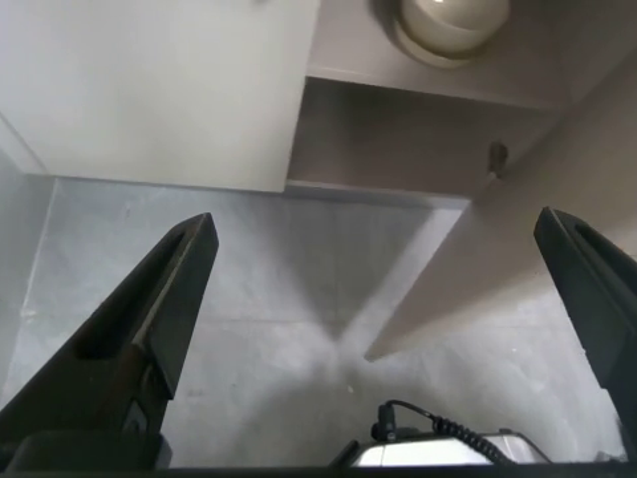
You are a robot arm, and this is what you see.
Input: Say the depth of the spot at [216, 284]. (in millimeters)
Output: 832 millimeters
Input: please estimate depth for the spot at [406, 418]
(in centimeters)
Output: 79.5 centimeters
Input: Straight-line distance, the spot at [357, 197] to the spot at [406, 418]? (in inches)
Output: 18.0 inches
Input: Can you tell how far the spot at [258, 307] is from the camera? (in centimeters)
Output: 83.2 centimeters
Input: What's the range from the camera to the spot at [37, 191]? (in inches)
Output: 30.2 inches
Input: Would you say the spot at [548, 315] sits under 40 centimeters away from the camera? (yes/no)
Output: no
